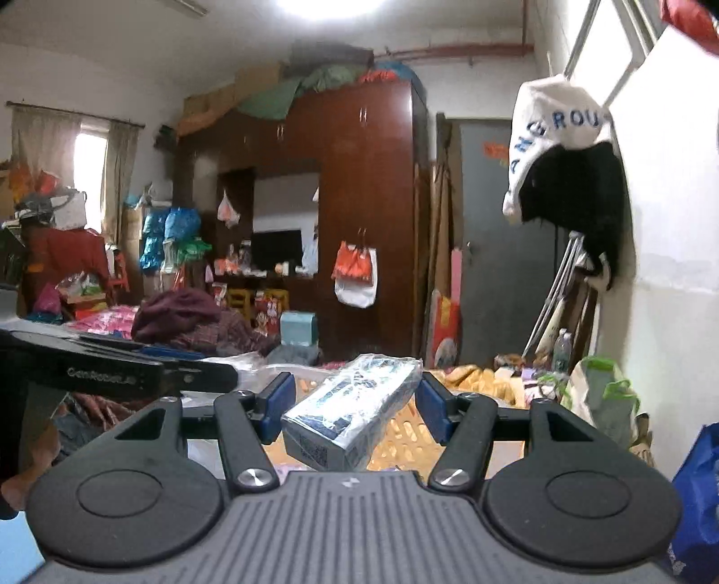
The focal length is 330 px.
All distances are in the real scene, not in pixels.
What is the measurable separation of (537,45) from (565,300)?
85.08 inches

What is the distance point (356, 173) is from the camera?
2.46 m

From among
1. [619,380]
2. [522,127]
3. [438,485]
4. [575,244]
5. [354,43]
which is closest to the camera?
[438,485]

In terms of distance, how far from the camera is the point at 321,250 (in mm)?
2672

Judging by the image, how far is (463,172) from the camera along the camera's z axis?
2442 millimetres

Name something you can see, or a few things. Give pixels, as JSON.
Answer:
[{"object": "ceiling lamp", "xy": [346, 6]}]

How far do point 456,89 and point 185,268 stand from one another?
3.03 metres

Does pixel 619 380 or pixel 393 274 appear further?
pixel 393 274

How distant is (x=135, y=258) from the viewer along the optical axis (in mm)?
3034

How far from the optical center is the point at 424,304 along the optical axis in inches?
102.48

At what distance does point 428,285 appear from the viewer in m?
2.63

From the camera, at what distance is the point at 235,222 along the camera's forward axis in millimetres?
3214

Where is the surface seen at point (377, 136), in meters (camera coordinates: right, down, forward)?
(0.163, -1.255, 2.346)

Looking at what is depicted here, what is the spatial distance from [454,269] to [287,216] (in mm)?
1701

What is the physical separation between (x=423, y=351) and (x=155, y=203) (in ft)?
10.30

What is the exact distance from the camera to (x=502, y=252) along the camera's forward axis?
2434 mm

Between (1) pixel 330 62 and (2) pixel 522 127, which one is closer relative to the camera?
(2) pixel 522 127

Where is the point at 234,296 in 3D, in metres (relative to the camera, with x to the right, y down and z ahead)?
(-1.121, -0.039, 2.957)
